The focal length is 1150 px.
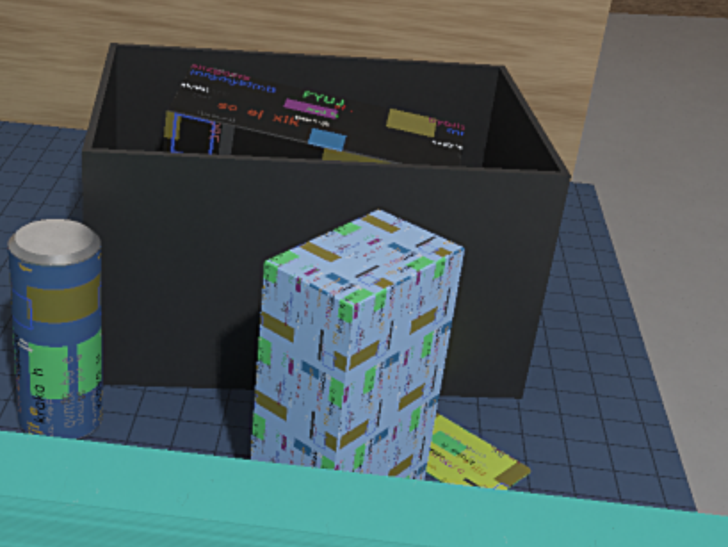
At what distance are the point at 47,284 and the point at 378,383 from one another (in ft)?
0.650

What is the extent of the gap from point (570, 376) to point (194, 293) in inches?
11.15

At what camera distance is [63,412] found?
693 mm

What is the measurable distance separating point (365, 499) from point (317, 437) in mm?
378

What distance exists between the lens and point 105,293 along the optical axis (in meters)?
0.732

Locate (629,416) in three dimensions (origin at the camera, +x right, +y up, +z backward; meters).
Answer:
(0.182, -0.098, -0.804)

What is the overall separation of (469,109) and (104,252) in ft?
1.082

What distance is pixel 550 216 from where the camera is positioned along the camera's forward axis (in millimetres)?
739

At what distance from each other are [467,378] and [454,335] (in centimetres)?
3.7

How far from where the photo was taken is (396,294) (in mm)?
590

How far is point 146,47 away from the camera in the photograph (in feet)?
2.806

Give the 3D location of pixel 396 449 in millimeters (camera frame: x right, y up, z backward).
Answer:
(18, -101, -660)

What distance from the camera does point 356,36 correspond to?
4.091ft

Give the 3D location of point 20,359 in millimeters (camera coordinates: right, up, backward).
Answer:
(-206, -51, -681)

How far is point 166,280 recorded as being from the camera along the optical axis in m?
0.733

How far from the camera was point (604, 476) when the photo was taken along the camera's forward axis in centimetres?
74.2

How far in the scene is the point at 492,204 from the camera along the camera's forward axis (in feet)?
2.394
